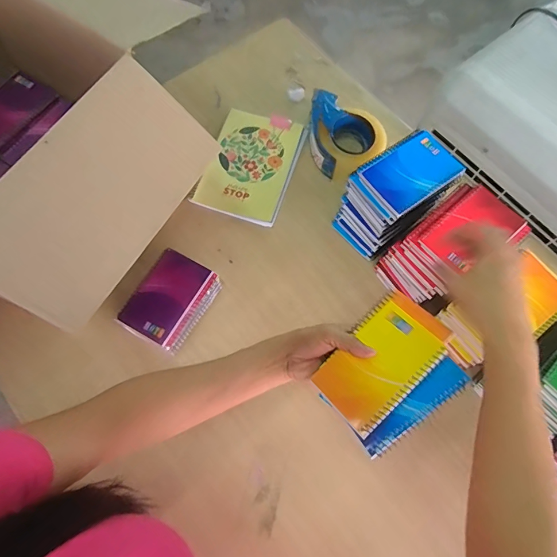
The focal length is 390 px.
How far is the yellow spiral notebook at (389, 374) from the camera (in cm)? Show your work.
Edges: (427, 312), (335, 409)
Real span ~ 14.5 cm
Span in pixels = sqrt((427 - 335)**2 + (409 - 312)**2) = 134 px
Distance from the camera = focal length * real span / span in pixels = 390 * 14.5 / 134 = 42.2 cm
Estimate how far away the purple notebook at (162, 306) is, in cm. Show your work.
Edges: (197, 262), (143, 337)
Real span ~ 13.3 cm
Span in pixels = sqrt((197 - 143)**2 + (337 - 262)**2) = 92 px
Distance from the camera = focal length * real span / span in pixels = 390 * 13.3 / 92 = 56.4 cm
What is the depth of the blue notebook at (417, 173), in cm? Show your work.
Edges: (374, 195), (443, 147)
Real span ~ 11.6 cm
Span in pixels = sqrt((443 - 374)**2 + (195 - 147)**2) = 84 px
Distance from the camera = focal length * real span / span in pixels = 390 * 11.6 / 84 = 53.9 cm
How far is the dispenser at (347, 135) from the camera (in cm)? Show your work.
Edges: (330, 92), (330, 179)
Real span ~ 15.7 cm
Span in pixels = 179 - 92 = 87 px
Distance from the camera = focal length * real span / span in pixels = 390 * 15.7 / 87 = 70.4 cm
